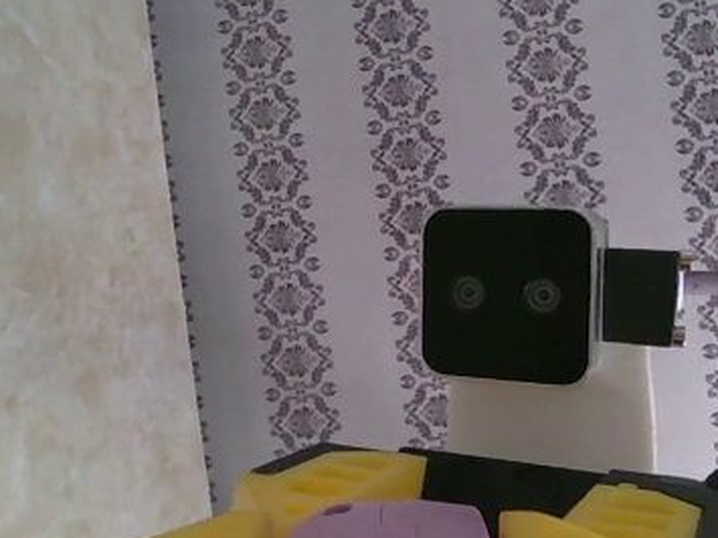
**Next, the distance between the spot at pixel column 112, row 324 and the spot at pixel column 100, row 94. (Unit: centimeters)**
Around 17.7 centimeters, point to point.

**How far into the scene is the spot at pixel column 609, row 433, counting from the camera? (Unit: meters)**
That's 0.194 meters.

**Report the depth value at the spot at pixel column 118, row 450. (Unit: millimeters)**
567 millimeters from the camera.

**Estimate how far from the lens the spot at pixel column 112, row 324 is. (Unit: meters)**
It's 0.582 meters away.

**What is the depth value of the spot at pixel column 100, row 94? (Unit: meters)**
Estimated at 0.607 meters.

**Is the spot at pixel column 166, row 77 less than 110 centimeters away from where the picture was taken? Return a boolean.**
true

